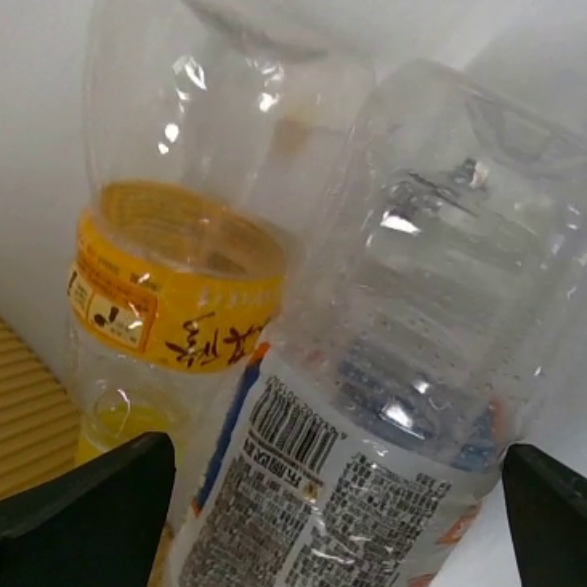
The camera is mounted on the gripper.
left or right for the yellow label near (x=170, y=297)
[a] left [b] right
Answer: [a] left
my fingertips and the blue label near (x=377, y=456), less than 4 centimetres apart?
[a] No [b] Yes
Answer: [b] Yes
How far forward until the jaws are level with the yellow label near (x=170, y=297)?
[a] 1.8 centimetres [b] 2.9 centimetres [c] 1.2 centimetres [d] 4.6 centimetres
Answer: [b] 2.9 centimetres
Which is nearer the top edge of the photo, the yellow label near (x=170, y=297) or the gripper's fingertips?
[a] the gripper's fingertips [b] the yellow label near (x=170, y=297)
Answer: [b] the yellow label near (x=170, y=297)
